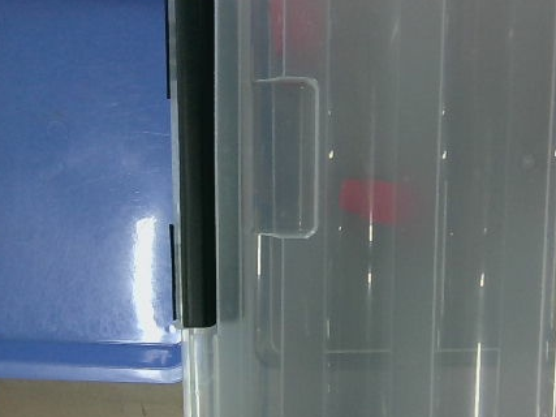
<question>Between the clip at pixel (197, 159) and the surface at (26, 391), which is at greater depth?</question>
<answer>surface at (26, 391)</answer>
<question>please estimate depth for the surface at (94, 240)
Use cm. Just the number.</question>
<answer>50.1</answer>
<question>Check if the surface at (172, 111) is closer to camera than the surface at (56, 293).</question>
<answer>yes</answer>
